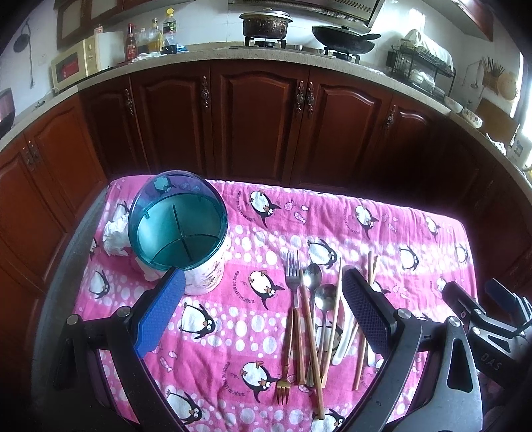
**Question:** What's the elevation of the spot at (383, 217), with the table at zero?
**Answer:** Around 4.5 cm.

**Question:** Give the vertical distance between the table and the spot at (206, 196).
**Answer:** Around 11.6 cm.

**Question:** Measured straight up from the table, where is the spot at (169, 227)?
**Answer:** Around 8.1 cm.

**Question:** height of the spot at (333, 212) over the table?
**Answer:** Around 4.4 cm.

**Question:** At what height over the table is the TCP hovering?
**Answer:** Around 17.0 cm.

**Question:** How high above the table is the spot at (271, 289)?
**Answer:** Around 0.0 cm.

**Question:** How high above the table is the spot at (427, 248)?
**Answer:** Around 2.0 cm.

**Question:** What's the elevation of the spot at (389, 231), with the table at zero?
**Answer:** Around 3.0 cm.

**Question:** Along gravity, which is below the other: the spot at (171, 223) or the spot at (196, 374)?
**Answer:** The spot at (196, 374).

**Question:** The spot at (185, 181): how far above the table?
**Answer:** Around 12.8 cm.

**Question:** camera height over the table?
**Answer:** Around 29.1 cm.

